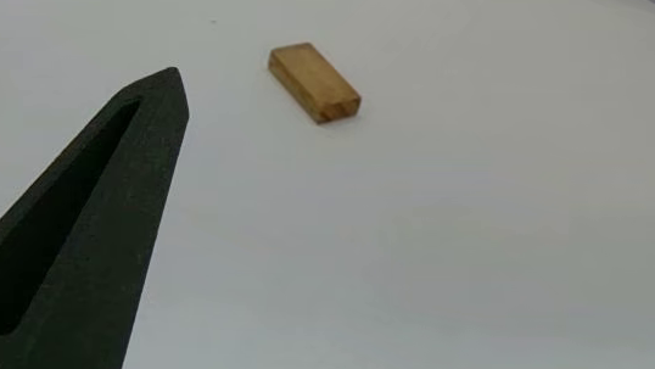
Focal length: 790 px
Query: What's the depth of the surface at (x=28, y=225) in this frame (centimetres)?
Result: around 9.2 centimetres
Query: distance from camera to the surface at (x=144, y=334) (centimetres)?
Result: around 33.6 centimetres
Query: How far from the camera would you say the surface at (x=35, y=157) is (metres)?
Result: around 0.400 metres
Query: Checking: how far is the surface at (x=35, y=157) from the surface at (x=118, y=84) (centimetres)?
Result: around 7.2 centimetres
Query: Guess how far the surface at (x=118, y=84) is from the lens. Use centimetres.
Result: around 45.3 centimetres
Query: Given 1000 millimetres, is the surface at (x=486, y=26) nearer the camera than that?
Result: yes
